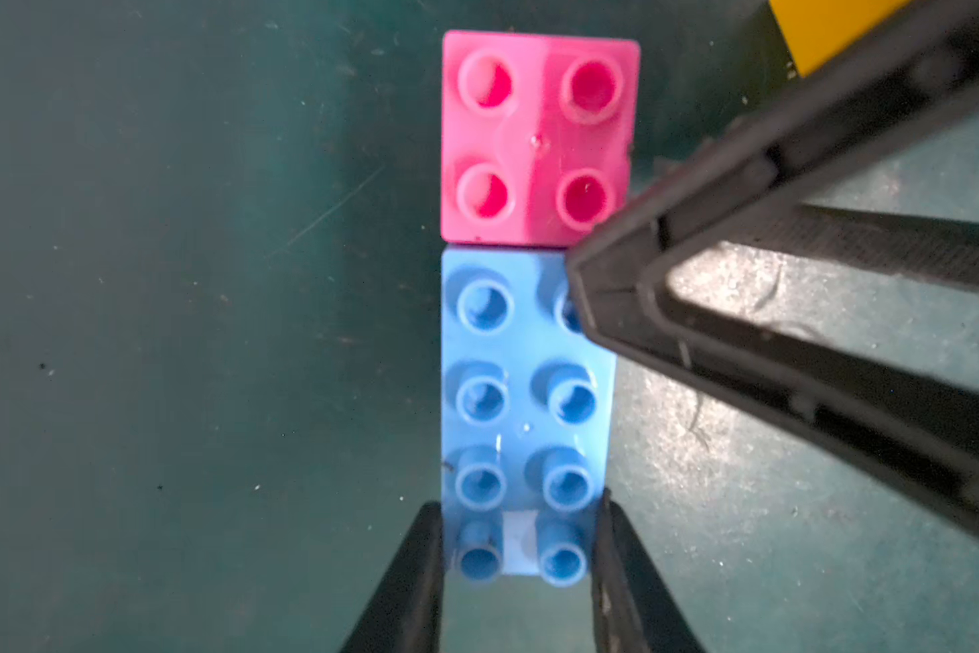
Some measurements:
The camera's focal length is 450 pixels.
| length of the blue brick located at (525, 399) | 6.3 centimeters |
| gripper opening for the blue brick located at (525, 399) | 3.2 centimeters |
| distance from the blue brick located at (525, 399) to the pink brick located at (539, 135) | 4.6 centimeters |
